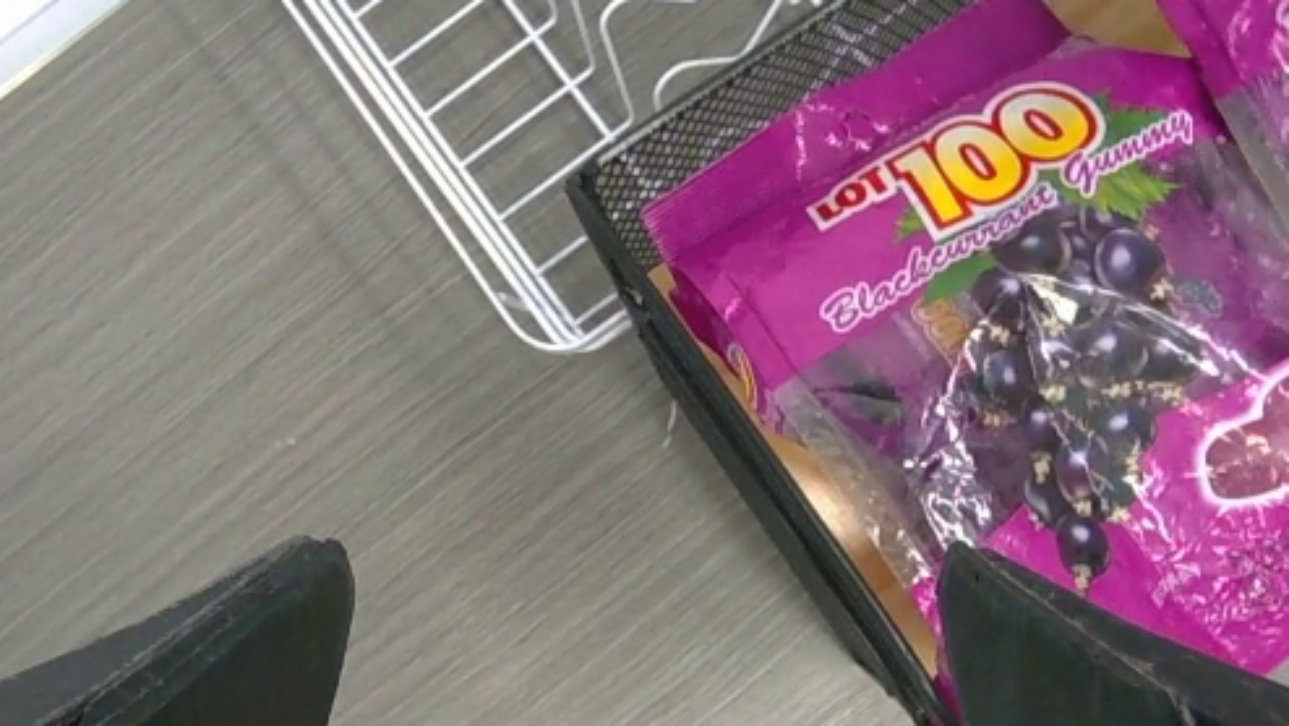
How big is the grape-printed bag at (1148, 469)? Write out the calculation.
Physical size ~ 14.5 cm
Edge pixels: (906, 139), (1284, 654)
Apparent size = sqrt((1284 - 906)**2 + (654 - 139)**2) = 639 px
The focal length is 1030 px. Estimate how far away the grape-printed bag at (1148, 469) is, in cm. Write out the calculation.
Depth = focal length * physical size / apparent size = 1030 * 14.5 / 639 = 23.4 cm
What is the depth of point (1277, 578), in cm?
22.4
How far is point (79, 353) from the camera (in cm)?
48.4
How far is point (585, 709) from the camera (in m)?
0.456
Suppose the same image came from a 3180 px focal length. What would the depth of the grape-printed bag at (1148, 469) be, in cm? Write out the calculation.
Depth = focal length * physical size / apparent size = 3180 * 14.5 / 639 = 72.2 cm
